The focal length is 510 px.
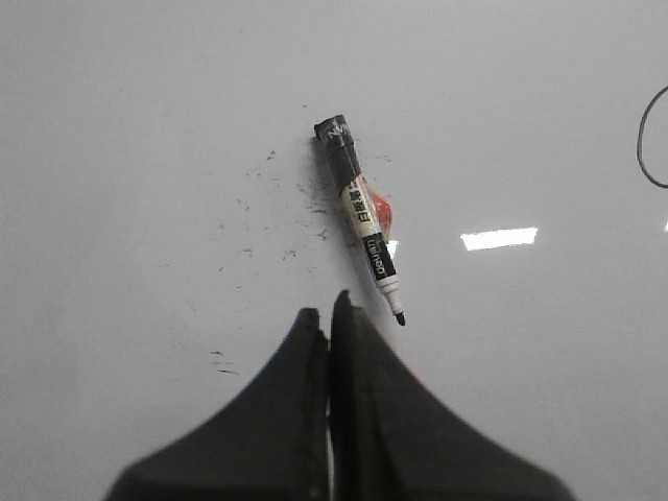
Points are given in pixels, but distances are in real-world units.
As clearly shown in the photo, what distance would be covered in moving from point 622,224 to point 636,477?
16.2 centimetres

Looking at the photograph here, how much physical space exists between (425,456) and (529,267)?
30.3cm

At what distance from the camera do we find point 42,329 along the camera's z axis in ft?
1.103

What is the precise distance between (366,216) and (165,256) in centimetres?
13.7

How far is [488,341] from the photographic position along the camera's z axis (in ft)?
1.105

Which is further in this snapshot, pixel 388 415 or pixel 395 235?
pixel 395 235

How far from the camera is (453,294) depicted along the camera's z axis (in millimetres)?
340

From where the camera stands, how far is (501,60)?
1.175 ft

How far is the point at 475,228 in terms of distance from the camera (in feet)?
1.132

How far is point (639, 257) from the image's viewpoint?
0.343m

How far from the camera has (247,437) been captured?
0.066 metres

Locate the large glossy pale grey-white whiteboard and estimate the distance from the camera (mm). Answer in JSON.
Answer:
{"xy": [125, 125], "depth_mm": 351}

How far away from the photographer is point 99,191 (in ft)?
1.132

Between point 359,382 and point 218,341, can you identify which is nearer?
point 359,382

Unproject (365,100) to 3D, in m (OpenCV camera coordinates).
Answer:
(0.021, -0.088, 0.354)

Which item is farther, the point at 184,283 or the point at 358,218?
the point at 184,283

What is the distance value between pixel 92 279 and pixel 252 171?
0.126m

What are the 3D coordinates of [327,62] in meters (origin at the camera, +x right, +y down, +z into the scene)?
(-0.005, -0.115, 0.358)

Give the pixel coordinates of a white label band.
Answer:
(359, 215)
